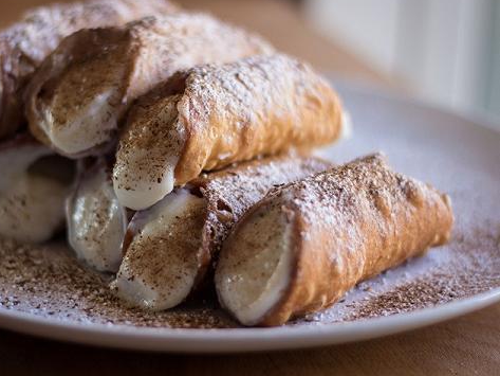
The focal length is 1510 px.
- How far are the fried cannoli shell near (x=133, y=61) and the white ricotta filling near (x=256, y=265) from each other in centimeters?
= 9.5
